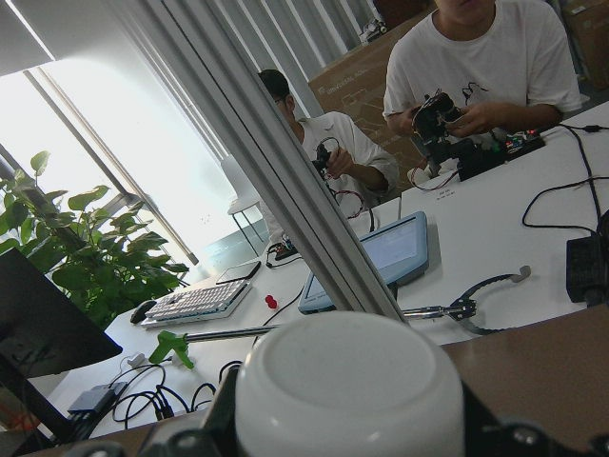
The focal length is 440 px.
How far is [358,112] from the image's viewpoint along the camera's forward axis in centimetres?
286.3

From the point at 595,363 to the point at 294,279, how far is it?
2.513ft

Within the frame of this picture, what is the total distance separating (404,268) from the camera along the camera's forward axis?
2.781 ft

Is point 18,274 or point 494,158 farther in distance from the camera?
point 494,158

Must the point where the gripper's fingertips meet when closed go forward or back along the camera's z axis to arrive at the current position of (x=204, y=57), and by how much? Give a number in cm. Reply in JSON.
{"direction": "forward", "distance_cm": 25.4}

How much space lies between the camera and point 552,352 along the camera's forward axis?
47.7 cm

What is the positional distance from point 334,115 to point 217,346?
90.6 cm

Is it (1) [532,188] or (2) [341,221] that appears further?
(1) [532,188]

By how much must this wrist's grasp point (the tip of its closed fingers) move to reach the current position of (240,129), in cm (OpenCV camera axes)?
(-7.7, -15.6, 27.9)

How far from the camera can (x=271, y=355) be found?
12.0cm

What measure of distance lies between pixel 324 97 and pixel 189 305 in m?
1.945

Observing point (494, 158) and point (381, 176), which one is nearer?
point (494, 158)

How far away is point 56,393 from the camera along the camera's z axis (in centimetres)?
134.8

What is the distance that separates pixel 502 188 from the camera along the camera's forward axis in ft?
3.134

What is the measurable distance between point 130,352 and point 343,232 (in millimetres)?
1079

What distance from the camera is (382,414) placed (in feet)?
0.322

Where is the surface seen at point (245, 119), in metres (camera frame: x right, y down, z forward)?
(-0.059, -0.106, 0.432)

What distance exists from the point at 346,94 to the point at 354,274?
250.1 centimetres

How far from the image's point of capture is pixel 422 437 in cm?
9.7

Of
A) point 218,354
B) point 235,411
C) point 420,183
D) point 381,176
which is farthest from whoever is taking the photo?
point 381,176

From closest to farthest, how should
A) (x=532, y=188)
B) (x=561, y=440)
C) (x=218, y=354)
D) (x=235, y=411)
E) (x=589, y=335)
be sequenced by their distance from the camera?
(x=235, y=411)
(x=561, y=440)
(x=589, y=335)
(x=532, y=188)
(x=218, y=354)

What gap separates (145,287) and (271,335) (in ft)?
9.766

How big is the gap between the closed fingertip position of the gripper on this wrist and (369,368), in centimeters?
5.2

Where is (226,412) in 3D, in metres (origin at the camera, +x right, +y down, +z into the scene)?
(-0.022, 0.051, 0.123)

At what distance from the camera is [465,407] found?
11.9 centimetres

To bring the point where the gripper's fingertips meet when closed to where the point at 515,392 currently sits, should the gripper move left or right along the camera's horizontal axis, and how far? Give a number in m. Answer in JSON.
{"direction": "right", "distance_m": 0.207}

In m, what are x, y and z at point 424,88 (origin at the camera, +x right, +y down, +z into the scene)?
(0.364, -0.432, 1.362)
